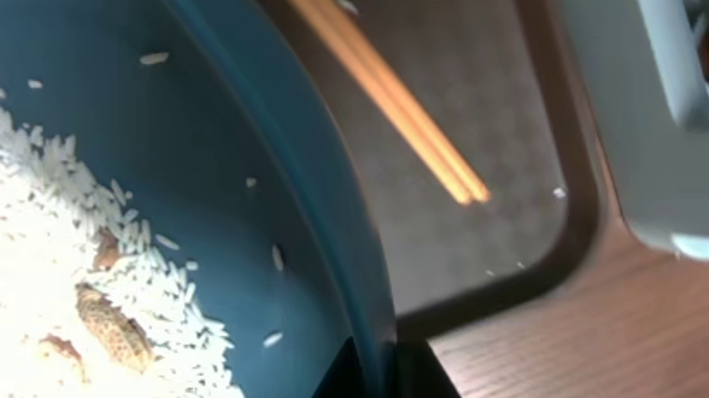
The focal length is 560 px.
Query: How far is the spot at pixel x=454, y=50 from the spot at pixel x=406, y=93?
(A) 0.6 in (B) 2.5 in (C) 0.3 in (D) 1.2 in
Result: D
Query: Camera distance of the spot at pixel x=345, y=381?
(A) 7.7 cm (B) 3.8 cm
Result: A
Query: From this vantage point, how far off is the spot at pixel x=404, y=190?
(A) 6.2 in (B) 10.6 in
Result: B
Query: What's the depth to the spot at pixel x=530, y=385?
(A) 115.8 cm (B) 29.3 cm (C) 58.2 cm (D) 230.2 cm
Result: B
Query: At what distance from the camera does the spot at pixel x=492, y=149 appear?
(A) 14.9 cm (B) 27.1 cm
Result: B
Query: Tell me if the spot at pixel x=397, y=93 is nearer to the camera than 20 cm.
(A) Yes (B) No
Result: B
